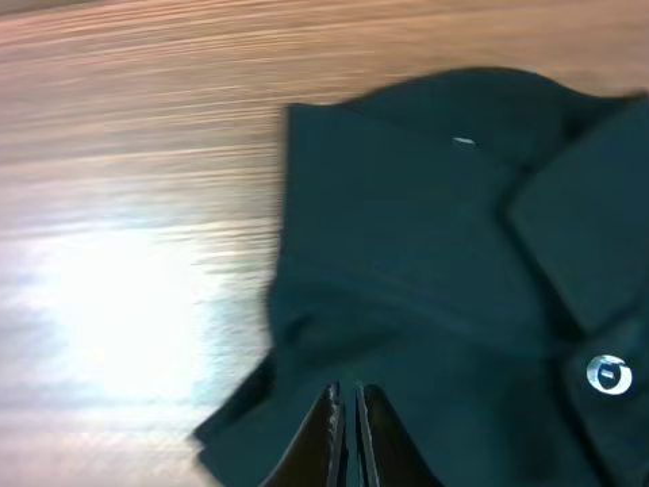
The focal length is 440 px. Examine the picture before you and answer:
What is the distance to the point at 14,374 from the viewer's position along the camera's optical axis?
0.244 m

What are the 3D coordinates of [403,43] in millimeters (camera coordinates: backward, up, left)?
(-224, 103, -41)

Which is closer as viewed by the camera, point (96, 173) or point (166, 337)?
point (166, 337)

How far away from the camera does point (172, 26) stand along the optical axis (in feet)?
0.835

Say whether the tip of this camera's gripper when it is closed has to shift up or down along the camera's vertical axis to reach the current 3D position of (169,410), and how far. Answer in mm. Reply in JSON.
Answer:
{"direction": "down", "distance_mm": 48}

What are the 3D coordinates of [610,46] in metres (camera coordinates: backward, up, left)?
(-0.201, 0.096, -0.139)

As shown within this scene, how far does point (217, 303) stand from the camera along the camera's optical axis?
0.225 meters

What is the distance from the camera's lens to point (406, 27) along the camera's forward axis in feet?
0.738

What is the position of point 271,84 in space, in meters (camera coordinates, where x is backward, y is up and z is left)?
(-0.236, 0.085, 0.028)

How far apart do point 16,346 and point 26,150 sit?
0.110 meters

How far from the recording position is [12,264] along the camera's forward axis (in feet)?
0.833

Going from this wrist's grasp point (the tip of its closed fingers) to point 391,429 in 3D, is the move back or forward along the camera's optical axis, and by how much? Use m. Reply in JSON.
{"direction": "back", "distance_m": 0.026}

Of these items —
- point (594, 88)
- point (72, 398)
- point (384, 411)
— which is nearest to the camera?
point (384, 411)

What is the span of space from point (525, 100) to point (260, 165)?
0.440ft

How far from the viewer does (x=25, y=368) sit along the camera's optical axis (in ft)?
0.796

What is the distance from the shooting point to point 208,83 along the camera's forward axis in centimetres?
24.4

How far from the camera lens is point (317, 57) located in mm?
233

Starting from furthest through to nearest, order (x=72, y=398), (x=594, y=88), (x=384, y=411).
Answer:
(x=72, y=398) → (x=594, y=88) → (x=384, y=411)

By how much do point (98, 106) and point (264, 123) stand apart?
100 millimetres

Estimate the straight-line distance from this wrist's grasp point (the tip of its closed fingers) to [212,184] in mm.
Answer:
168

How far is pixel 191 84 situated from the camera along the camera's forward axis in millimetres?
246

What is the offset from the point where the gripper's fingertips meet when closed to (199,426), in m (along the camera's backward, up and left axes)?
(-0.121, -0.054, 0.067)

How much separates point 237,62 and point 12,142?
0.459ft

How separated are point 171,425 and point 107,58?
0.674 feet

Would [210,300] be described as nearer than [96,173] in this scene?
Yes

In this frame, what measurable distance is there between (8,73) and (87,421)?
0.678ft

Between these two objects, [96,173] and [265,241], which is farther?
[96,173]
